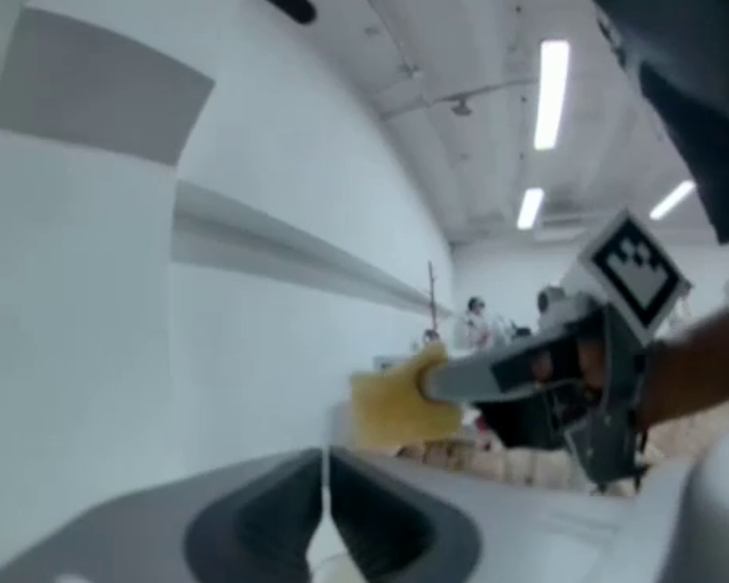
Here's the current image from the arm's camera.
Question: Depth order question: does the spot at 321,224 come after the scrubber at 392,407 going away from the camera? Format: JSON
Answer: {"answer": true}

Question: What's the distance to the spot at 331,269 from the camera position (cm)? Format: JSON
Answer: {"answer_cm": 122.9}

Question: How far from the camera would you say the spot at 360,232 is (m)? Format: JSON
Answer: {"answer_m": 1.238}

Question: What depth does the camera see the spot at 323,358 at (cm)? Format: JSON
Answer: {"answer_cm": 107.0}

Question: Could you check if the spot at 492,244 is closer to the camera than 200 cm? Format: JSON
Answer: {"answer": false}

